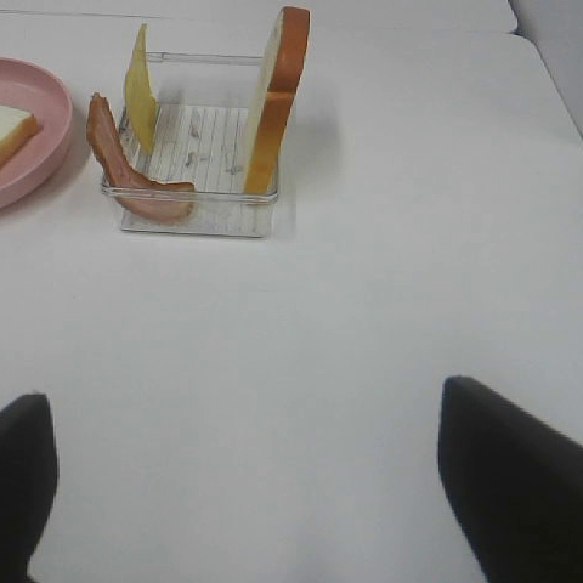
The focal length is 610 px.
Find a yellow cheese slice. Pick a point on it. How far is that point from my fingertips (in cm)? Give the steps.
Where the fingertips would meet: at (239, 427), depth: about 12.0 cm
Yellow cheese slice: at (139, 100), depth: about 52.3 cm
Ahead = object depth - fingertip depth = 52.3 - 12.0 = 40.3 cm
Right of the fingertips: about -8.5 cm
Down from the fingertips: about -17.7 cm
Distance = sqrt(ahead^2 + right^2 + down^2) = sqrt(40.3^2 + (-8.5)^2 + (-17.7)^2) = 44.8 cm
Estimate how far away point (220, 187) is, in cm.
51.8
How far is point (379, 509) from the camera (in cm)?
34.6
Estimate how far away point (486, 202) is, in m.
0.508
